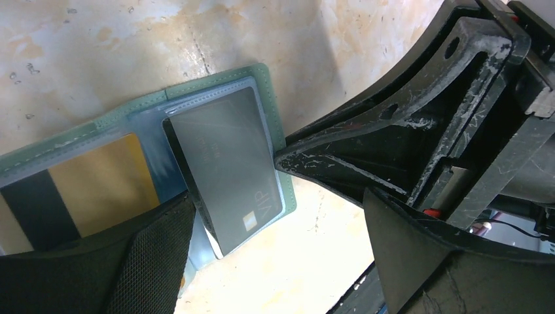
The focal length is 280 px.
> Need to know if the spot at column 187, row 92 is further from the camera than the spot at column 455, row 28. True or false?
True.
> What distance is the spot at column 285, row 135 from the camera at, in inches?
7.4
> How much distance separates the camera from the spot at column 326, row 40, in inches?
7.5
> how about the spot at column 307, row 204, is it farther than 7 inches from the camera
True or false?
True.
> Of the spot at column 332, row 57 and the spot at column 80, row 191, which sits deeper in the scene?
spot at column 332, row 57
